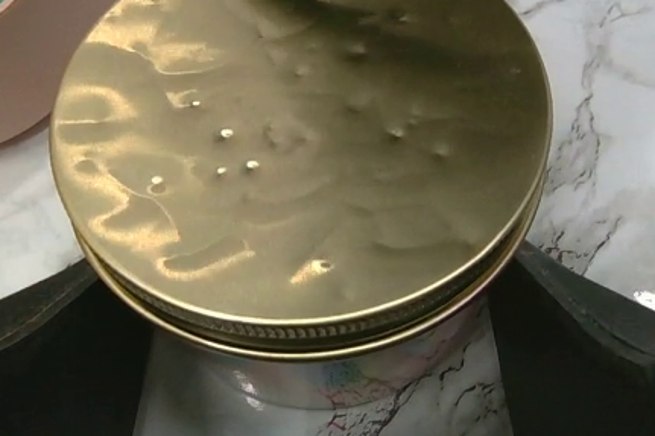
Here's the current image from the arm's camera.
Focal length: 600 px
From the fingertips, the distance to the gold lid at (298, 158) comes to 0.062 m.
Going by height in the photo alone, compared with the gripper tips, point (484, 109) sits higher.
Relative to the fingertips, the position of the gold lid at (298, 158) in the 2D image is higher.
